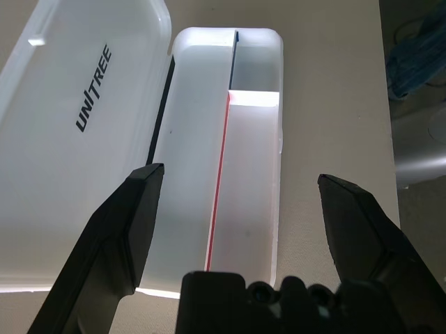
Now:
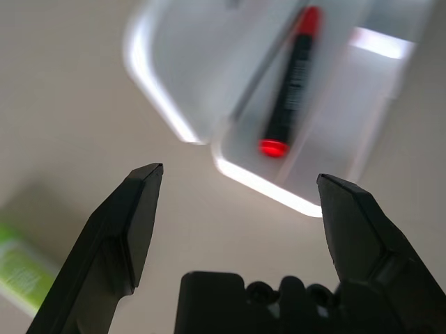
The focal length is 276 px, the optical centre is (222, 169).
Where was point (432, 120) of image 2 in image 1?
[327, 155]
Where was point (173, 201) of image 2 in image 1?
out of view
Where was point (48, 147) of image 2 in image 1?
out of view
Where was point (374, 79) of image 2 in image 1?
[261, 134]
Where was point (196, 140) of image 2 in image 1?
hidden
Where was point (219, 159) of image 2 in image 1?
hidden
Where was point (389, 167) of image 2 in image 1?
[307, 218]
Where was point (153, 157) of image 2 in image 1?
hidden
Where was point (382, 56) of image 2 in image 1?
[261, 107]
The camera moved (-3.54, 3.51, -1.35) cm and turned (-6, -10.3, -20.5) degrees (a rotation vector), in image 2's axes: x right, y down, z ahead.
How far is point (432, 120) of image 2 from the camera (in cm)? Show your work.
Same point in image 1: (327, 155)
Lens distortion: small
Corrected for the turn = (327, 155) rotated by (6, 10.3, 20.5) degrees = (392, 175)
Parallax in y = 175 − 120 = 55 px
Pixels from centre = 175 − 169 = 6 px
Depth = (focal length × move down − pixels from centre × move ahead) / parallax = (276 × 3.51 − 6 × (-1.35)) / 55 = (968.76 − (-8.1)) / 55 = 976.86 / 55 = 17.8 cm
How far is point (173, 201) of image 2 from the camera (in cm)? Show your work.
Same point in image 1: out of view, so can't triangulate
Depth ≈ 17.8 cm
